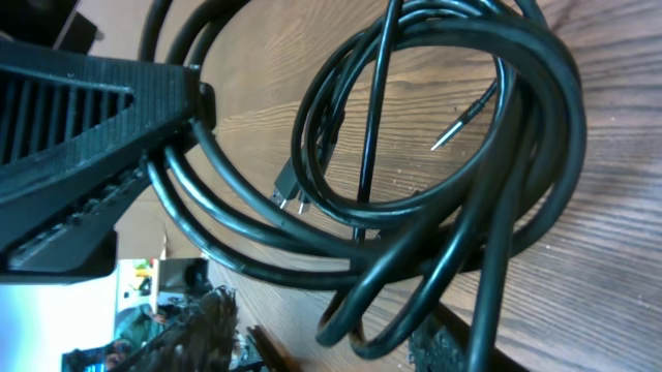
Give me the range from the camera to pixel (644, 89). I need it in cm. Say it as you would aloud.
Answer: Fifteen centimetres.
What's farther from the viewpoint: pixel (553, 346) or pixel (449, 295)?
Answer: Pixel (449, 295).
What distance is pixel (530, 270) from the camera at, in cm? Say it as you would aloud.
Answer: Nineteen centimetres.
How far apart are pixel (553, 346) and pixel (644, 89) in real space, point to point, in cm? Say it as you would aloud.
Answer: Fourteen centimetres.
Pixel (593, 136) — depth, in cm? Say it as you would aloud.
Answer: Seventeen centimetres.
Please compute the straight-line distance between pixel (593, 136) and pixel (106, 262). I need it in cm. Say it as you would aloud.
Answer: Twenty-three centimetres.
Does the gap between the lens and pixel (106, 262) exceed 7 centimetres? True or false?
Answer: True.
